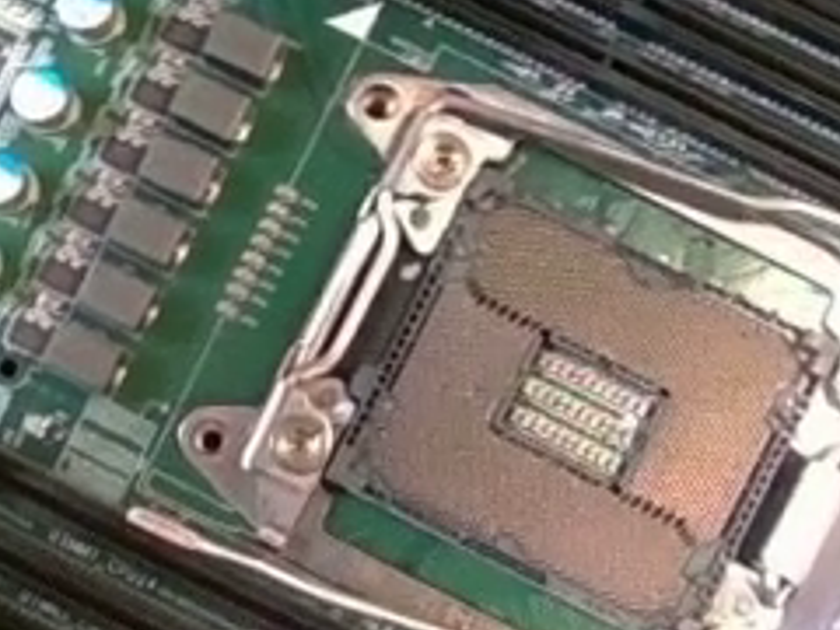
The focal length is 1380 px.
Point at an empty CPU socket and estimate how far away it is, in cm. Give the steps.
Pixel: (582, 390)
Opposite edges: (403, 326), (762, 499)
Apparent size = sqrt((762 - 403)**2 + (499 - 326)**2) = 399 px
Physical size ~ 5.8 cm
Depth = focal length * physical size / apparent size = 1380 * 5.8 / 399 = 20.1 cm
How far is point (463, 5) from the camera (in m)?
0.200
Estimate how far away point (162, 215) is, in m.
0.200
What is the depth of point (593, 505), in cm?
20.1
